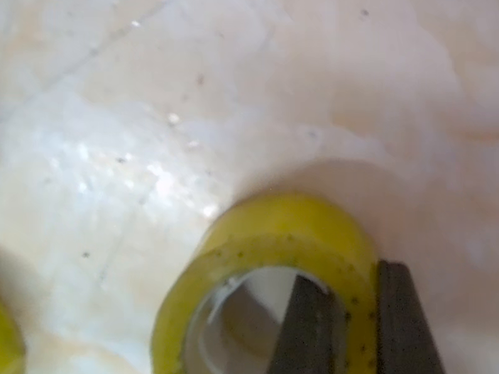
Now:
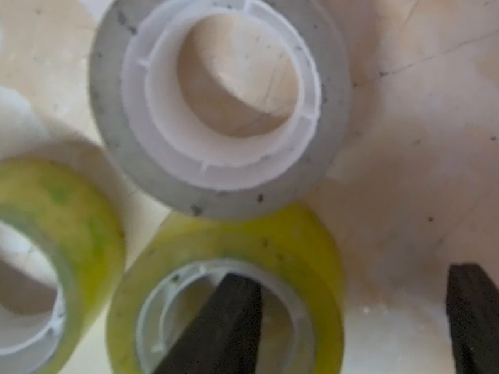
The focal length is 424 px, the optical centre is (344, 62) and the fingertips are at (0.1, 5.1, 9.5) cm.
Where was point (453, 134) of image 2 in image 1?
[80, 165]
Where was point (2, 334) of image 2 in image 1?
out of view
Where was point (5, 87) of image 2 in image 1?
out of view
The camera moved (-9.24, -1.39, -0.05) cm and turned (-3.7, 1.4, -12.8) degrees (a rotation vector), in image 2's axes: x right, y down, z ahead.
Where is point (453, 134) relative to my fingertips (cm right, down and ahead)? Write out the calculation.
Same point in image 1: (80, 165)
Lens distortion: small
Corrected for the turn = (80, 165) rotated by (3.7, -1.4, 12.8) degrees = (54, 76)
Shift in x = 54 − 453 = -399 px
Pixels from centre = 54 − 344 = -290 px
Depth = (focal length × move right − pixels from centre × move ahead) / shift = (424 × (-9.24) − (-290) × (-0.05)) / (-399) = (-3917.76 − 14.5) / (-399) = -3932.26 / (-399) = 9.9 cm
Right of the camera ≈ 2.5 cm
Down from the camera ≈ 1.5 cm
Offset = (right, down, depth) − fingertips = (2.5, 1.5, 9.9) − (0.1, 5.1, 9.5) = (2.4, -3.6, 0.4) cm
Would the fingertips close on that exact spot? no
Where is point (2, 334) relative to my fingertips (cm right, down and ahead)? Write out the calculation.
Same point in image 1: out of view, so can't triangulate
Estimated depth ≈ 9.5 cm
Right of the camera ≈ -7.7 cm
Down from the camera ≈ 5.7 cm
Offset = (right, down, depth) − fingertips = (-7.7, 5.7, 9.5) − (0.1, 5.1, 9.5) = (-7.8, 0.6, 0.0) cm
Would the fingertips close on that exact spot? no
